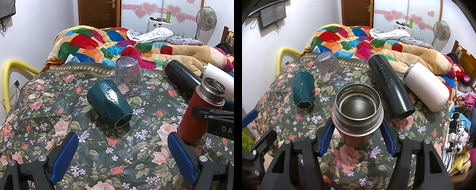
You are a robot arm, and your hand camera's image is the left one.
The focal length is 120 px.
Along the camera's viewing axis, the red cup located at (192, 125) is 17.4 cm out.
The distance from the camera to the black flask located at (180, 76) is 30.0 cm.
The depth of the floral cloth located at (103, 161) is 19.3 cm.
The white flask located at (221, 78) has a depth from the camera of 25.9 cm.
